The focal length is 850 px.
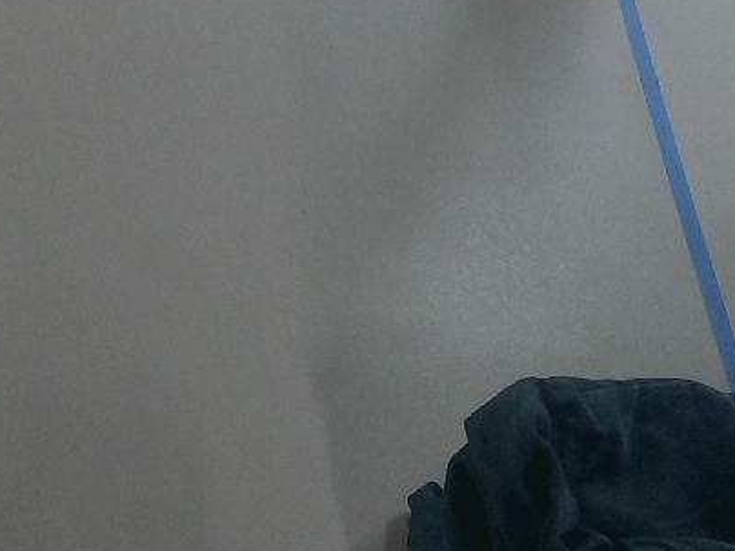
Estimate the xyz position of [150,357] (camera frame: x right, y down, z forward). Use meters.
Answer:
(-0.077, 0.029, 0.304)

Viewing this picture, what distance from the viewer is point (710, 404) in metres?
0.322

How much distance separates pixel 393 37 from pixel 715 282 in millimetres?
186

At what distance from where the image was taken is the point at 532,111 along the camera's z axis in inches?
15.59

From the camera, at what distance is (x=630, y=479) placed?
0.996 ft

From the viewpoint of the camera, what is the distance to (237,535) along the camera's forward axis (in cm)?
28.3

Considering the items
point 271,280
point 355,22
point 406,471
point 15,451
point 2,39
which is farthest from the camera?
point 355,22

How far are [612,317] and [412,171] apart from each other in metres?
0.106

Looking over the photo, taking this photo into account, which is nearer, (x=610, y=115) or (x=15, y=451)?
(x=15, y=451)

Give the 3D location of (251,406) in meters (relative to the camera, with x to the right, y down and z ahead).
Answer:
(-0.041, 0.047, 0.304)

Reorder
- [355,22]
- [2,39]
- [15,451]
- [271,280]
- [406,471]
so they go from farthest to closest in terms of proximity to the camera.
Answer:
[355,22] → [2,39] → [271,280] → [406,471] → [15,451]

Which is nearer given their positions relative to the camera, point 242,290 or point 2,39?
point 242,290

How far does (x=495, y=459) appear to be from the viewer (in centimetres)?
28.6

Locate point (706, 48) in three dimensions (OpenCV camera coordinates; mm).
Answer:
(180, -121, 444)

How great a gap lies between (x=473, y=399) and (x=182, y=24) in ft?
0.668

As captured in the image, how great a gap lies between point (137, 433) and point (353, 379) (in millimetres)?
79

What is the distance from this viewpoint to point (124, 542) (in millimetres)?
275

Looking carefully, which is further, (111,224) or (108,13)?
(108,13)

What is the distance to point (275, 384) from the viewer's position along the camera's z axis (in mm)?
309

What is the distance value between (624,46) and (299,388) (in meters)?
0.253

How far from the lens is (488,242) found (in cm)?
35.8

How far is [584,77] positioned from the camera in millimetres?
414

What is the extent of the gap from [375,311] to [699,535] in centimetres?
14.6
